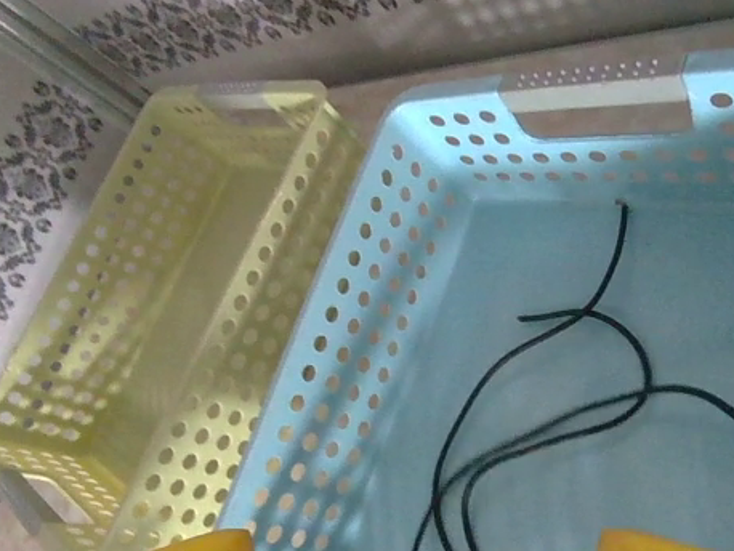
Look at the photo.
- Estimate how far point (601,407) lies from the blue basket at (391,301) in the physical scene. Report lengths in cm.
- ~11.8 cm
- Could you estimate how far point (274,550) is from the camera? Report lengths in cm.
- Maybe 28.8 cm.
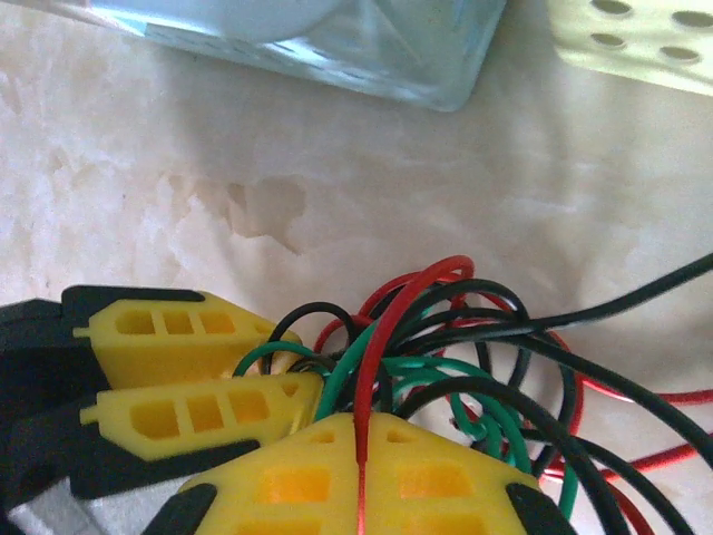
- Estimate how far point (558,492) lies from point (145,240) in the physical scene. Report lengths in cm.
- ~19.4 cm
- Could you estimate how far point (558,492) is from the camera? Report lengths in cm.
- Maybe 12.5 cm.
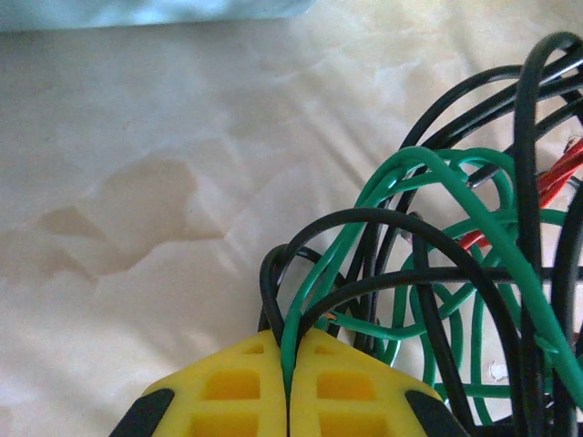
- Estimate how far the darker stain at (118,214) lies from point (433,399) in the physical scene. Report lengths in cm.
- ~8.4 cm
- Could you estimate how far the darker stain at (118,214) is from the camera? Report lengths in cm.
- Maybe 9.5 cm.
